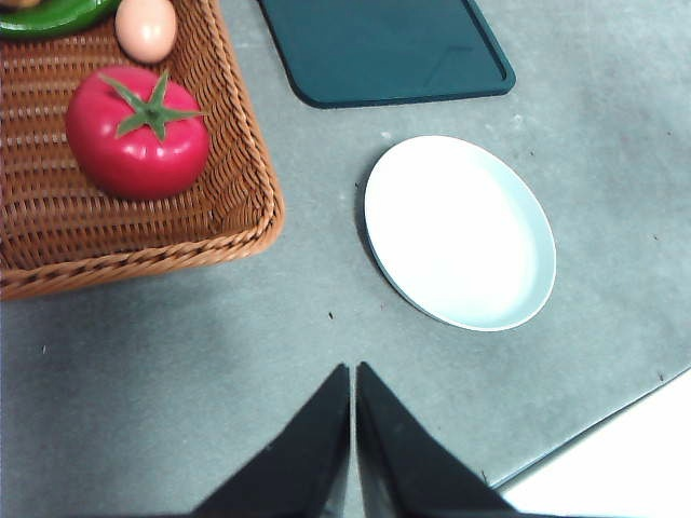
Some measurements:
### How do I get my jaws over to the egg seen at (146,28)? Need all three directions.
15.0 cm left, 10.3 cm up, 28.5 cm forward.

### How do I get my jaws over to the tomato seen at (136,132)? Need all three directions.
12.6 cm left, 4.0 cm up, 18.7 cm forward.

### How far do I need to slide sideways to line up with the basket seen at (242,205)?
7.6 cm left.

### gripper pushed 30 cm where it points... still short of the basket seen at (242,205)? (Y/N)
N.

### Which direction and how far sideways to align the fingertips with the plate seen at (458,230)?
9.3 cm right.

